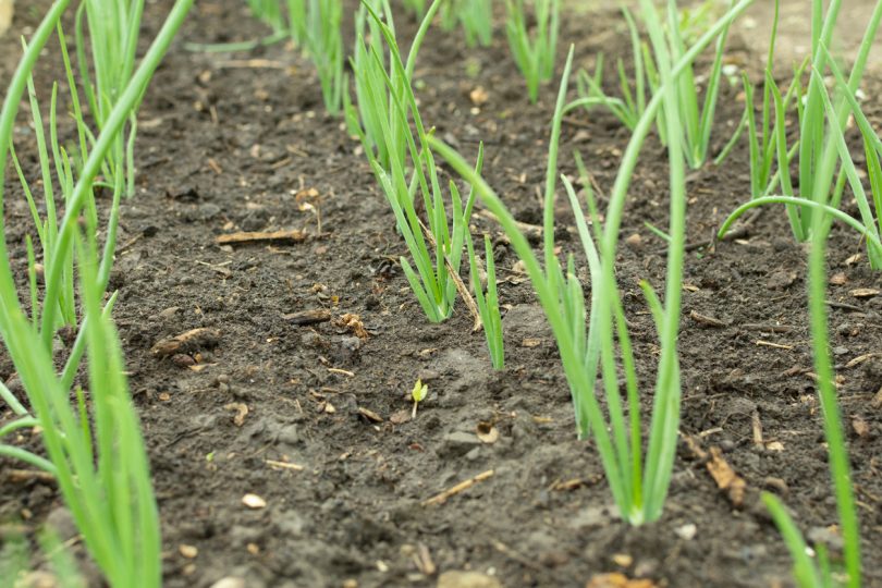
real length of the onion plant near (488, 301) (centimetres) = 8.7
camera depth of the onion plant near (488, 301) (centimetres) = 90.4
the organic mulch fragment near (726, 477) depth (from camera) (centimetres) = 81.6
